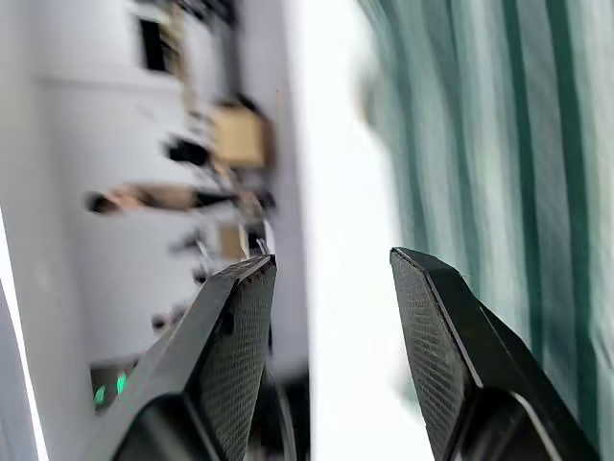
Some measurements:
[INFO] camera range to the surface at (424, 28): 19.9 cm.
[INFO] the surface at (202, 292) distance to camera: 6.9 cm.
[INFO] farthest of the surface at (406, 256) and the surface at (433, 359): The surface at (406, 256).
